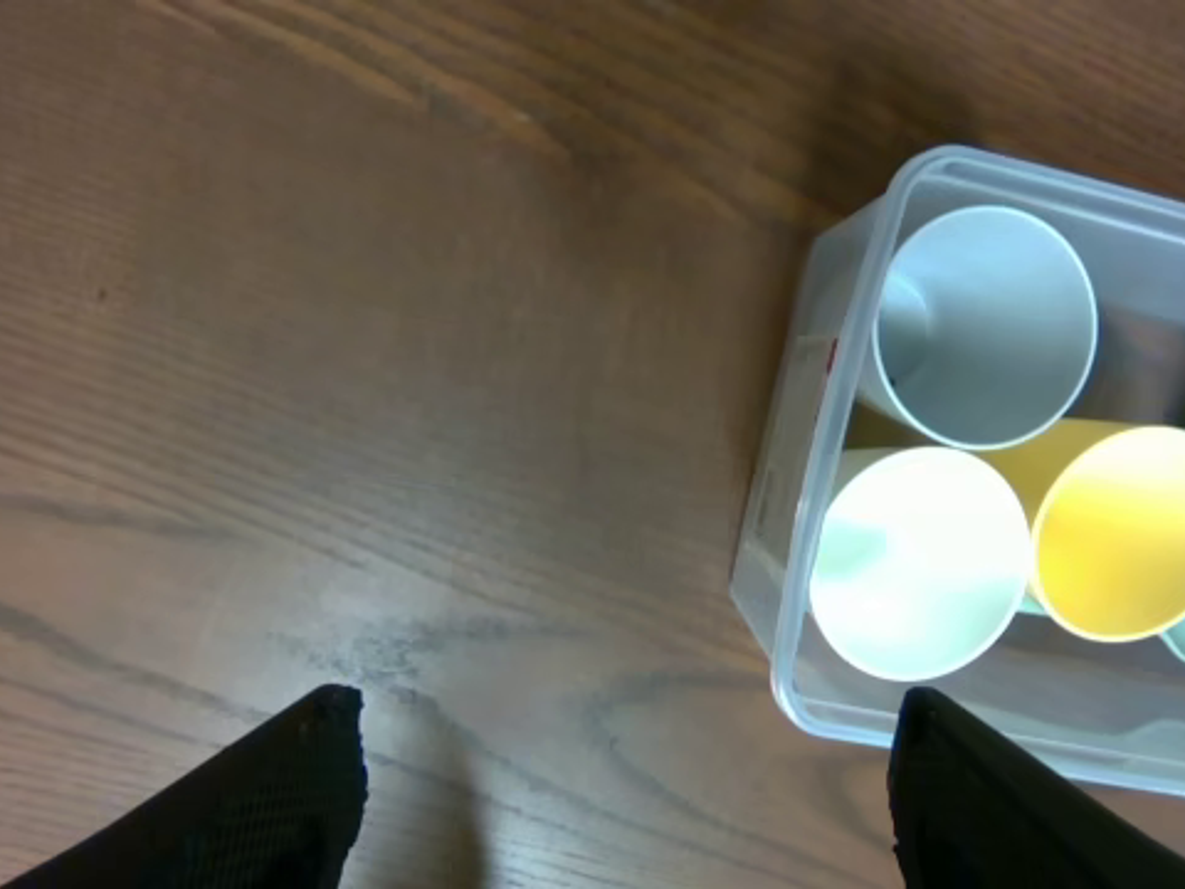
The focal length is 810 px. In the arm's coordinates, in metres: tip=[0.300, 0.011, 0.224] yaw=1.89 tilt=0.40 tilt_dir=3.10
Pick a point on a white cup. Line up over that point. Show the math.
White cup: at (924, 539)
Going straight down, the gripper lands at: (532, 476)
Gap right in the image ≈ 0.125 m
Gap up in the image ≈ -0.012 m
Image right, in the arm's axes = (cos(yaw), sin(yaw)) = (cos(1.89), sin(1.89)) = (-0.314, 0.949)
Image up, in the arm's axes = (-sin(yaw), cos(yaw)) = (-0.949, -0.314)
Move = gap right * image right + gap up * image up = 0.125 * (-0.314, 0.949) + (-0.012) * (-0.949, -0.314) = (-0.028, 0.122) m
New position = tip + move = (0.300, 0.011) + (-0.028, 0.122) = (0.272, 0.133) m
Distance to move = sqrt((-0.028)^2 + 0.122^2) = 0.125 m
Lined up already (within 0.02 m)? 0.125 >= 0.02, so no
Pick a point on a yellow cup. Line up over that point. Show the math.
Yellow cup: at (1122, 485)
Going straight down, the gripper lands at: (532, 476)
Gap right in the image ≈ 0.201 m
Gap up in the image ≈ 0.005 m
Image right, in the arm's axes = (cos(yaw), sin(yaw)) = (cos(1.89), sin(1.89)) = (-0.314, 0.949)
Image up, in the arm's axes = (-sin(yaw), cos(yaw)) = (-0.949, -0.314)
Move = gap right * image right + gap up * image up = 0.201 * (-0.314, 0.949) + 0.005 * (-0.949, -0.314) = (-0.068, 0.189) m
New position = tip + move = (0.300, 0.011) + (-0.068, 0.189) = (0.232, 0.200) m
Distance to move = sqrt((-0.068)^2 + 0.189^2) = 0.201 m
Lined up already (within 0.02 m)? 0.201 >= 0.02, so no
